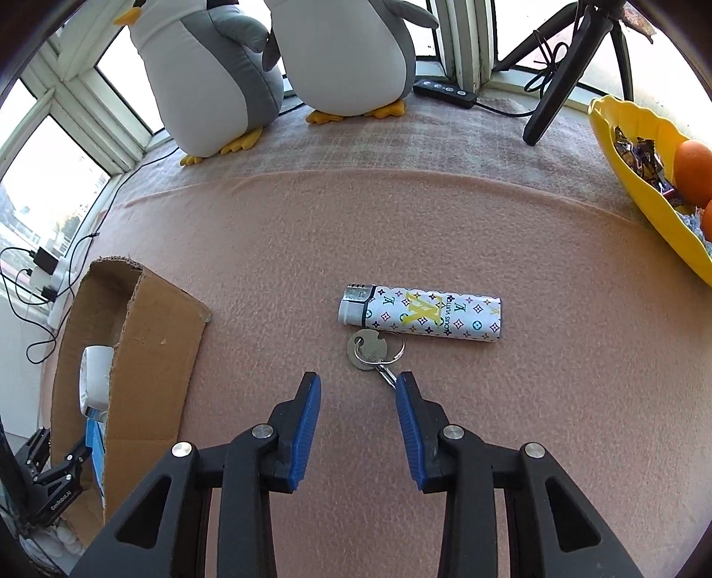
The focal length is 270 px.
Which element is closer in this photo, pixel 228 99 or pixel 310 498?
pixel 310 498

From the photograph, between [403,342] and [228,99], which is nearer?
[403,342]

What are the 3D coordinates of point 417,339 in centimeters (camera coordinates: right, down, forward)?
(3.0, 1.6, 13.5)

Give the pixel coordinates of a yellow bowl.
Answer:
[645,196]

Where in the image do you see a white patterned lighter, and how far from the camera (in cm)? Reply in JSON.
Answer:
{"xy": [423, 317], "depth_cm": 12.7}

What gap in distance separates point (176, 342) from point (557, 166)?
11.84 inches

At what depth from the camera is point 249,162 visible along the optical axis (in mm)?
244

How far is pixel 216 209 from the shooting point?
0.224 meters

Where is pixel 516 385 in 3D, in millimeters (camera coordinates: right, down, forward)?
(77, 37, 113)

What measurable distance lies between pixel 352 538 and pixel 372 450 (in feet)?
0.171

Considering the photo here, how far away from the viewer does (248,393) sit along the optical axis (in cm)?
14.7

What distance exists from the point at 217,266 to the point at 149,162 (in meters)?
0.464

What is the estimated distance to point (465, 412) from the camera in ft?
0.381

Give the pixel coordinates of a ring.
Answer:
(373, 349)

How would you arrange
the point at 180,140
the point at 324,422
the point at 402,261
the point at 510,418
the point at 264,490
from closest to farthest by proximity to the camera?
1. the point at 264,490
2. the point at 510,418
3. the point at 324,422
4. the point at 402,261
5. the point at 180,140

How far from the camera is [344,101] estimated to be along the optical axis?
204 mm

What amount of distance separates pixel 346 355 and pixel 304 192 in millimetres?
131

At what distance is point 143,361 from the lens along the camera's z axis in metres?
0.120

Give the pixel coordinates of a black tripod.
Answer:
[561,80]

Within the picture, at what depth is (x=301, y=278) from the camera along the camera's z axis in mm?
166

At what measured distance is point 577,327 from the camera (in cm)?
11.2
